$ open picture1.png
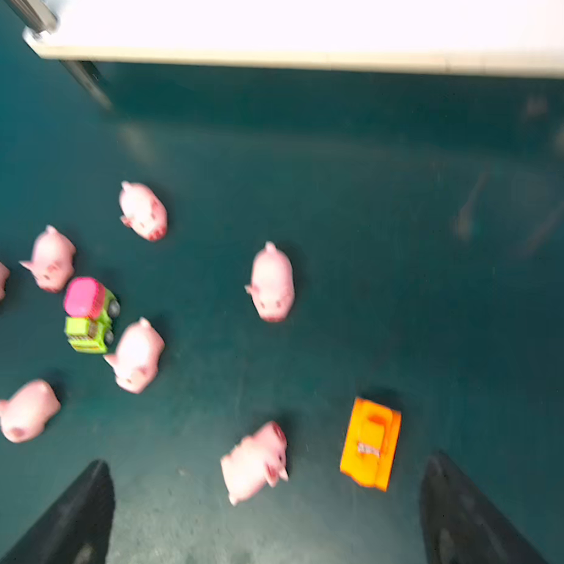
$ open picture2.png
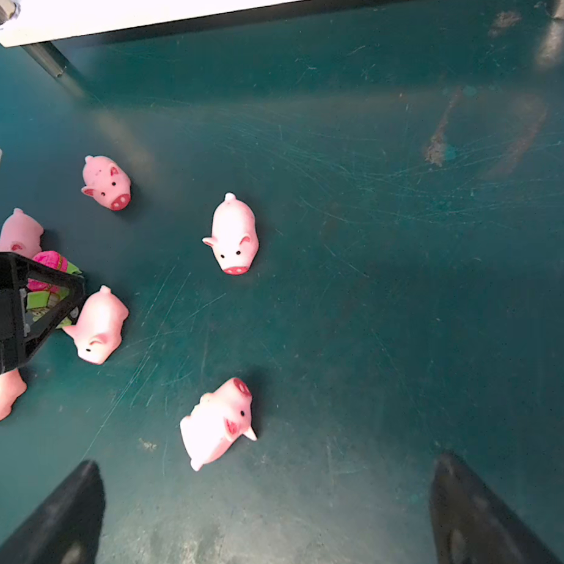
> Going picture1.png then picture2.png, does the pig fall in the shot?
No.
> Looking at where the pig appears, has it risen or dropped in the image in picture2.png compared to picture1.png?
Risen.
